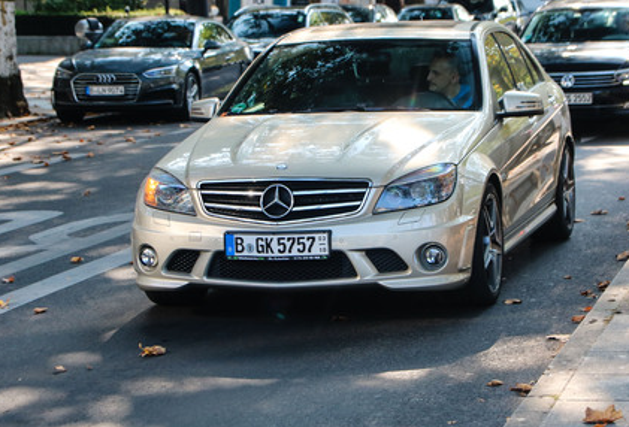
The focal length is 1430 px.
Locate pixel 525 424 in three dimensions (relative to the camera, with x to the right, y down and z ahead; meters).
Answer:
(0.81, 0.81, 5.48)

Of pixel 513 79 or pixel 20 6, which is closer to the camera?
pixel 513 79

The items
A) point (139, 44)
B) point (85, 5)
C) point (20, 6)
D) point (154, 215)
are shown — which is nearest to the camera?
point (154, 215)

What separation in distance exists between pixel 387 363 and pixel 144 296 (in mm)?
2112

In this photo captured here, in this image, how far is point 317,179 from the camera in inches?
280

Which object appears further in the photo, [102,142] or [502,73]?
[102,142]

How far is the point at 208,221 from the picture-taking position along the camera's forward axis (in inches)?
285

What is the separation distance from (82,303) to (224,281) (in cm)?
124

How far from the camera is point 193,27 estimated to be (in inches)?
812

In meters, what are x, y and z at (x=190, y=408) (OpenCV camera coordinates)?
(-0.51, 0.81, 5.96)

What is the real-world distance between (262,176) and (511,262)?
2.60 m

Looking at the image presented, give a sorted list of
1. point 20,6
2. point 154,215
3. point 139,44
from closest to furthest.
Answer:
point 154,215 < point 139,44 < point 20,6

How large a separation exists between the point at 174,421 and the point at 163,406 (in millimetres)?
231

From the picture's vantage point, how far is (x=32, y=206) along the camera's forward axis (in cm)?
1192

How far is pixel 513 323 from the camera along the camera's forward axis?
293 inches

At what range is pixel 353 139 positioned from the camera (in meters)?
7.62

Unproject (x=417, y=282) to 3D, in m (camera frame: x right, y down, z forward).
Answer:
(0.51, 0.35, 7.16)

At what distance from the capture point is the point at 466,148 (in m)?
7.56

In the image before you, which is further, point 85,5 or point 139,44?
point 85,5

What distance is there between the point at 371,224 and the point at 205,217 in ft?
2.81

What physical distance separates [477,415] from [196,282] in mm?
2039

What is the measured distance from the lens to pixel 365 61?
871 cm

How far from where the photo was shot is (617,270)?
884 centimetres
